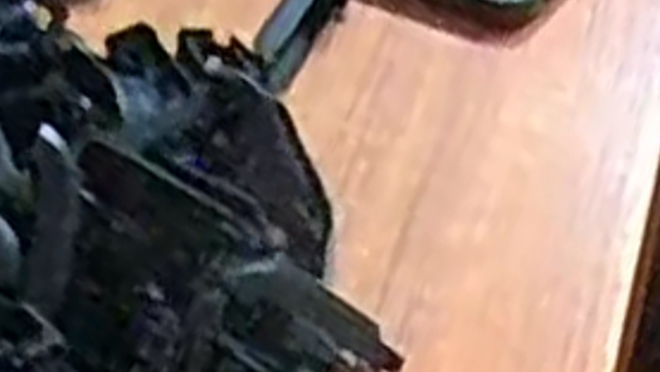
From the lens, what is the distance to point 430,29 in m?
0.511

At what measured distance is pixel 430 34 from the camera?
20.04 inches

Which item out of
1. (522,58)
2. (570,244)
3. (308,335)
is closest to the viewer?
(308,335)

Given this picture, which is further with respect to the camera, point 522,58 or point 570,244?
point 522,58

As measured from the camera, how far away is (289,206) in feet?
1.422

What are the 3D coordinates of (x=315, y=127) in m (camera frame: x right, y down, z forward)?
(-0.004, -0.018, 0.484)

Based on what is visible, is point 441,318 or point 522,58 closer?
point 441,318

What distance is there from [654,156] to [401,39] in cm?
9.8

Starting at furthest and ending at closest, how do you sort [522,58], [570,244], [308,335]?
[522,58] > [570,244] > [308,335]

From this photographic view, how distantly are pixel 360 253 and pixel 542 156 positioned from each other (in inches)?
2.42

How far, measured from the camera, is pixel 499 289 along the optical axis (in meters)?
0.430

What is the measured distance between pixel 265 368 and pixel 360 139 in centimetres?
11.0

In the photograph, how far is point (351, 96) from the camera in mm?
493

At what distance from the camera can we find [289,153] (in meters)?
0.436

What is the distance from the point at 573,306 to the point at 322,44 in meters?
0.136

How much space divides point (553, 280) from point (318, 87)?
0.108m

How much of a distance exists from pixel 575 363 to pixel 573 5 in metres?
0.138

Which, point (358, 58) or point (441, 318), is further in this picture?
point (358, 58)

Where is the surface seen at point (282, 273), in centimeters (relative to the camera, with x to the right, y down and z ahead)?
(-1.1, 2.1, 38.9)

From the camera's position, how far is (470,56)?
0.496 metres

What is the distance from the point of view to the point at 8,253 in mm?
399

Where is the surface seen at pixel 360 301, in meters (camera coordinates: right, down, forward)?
(0.008, 0.031, 0.438)

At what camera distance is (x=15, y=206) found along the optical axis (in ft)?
1.329
